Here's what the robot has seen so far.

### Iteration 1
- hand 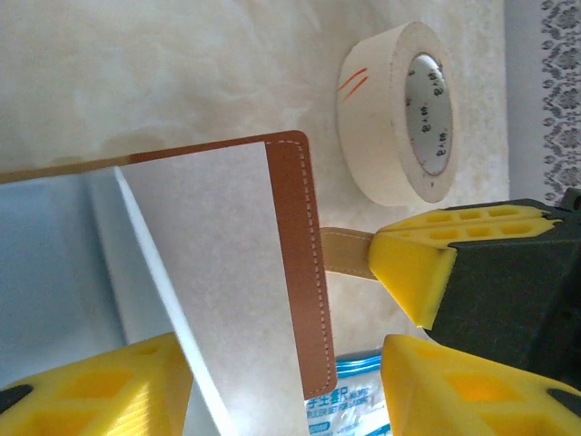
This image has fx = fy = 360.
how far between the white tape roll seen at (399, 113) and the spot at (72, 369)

In the real scene, the white tape roll seen at (399, 113) and the spot at (72, 369) are separated by 7.6 in, point to point.

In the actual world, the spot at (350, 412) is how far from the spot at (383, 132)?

The spot at (383, 132) lies at a distance from the spot at (350, 412) of about 6.7 in.


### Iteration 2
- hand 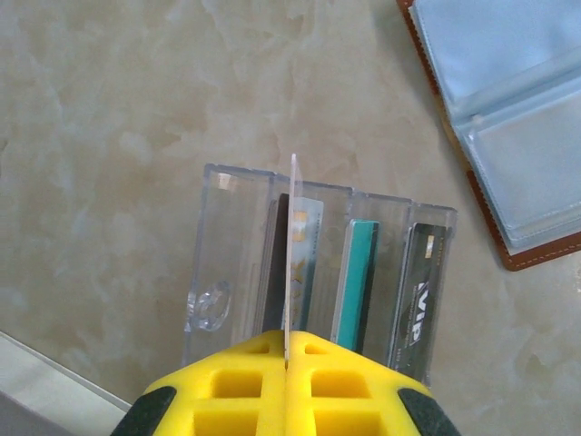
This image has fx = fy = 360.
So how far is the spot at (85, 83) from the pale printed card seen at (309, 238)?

The real-world distance between the spot at (85, 83) and the pale printed card seen at (309, 238) is approximately 7.5 in.

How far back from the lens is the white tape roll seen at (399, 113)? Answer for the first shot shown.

From the lens, the white tape roll seen at (399, 113) is about 8.0 in away.

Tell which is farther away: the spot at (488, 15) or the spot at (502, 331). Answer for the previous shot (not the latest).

Comparing the spot at (488, 15) with the spot at (502, 331), the object at greater depth is the spot at (488, 15).

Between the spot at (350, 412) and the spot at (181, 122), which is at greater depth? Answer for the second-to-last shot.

Of the two, the spot at (350, 412) and the spot at (181, 122), the farther is the spot at (350, 412).

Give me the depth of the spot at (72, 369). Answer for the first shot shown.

By my estimate, the spot at (72, 369) is 2.7 in from the camera.

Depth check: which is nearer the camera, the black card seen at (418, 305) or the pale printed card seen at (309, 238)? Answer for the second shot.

Of the black card seen at (418, 305) and the pale printed card seen at (309, 238), the camera is closer to the pale printed card.

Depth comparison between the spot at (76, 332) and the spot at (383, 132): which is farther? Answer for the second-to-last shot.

Between the spot at (76, 332) and the spot at (383, 132), the object deeper in the scene is the spot at (383, 132).

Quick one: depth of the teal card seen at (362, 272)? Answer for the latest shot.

The distance from the camera to the teal card seen at (362, 272) is 6.2 in.

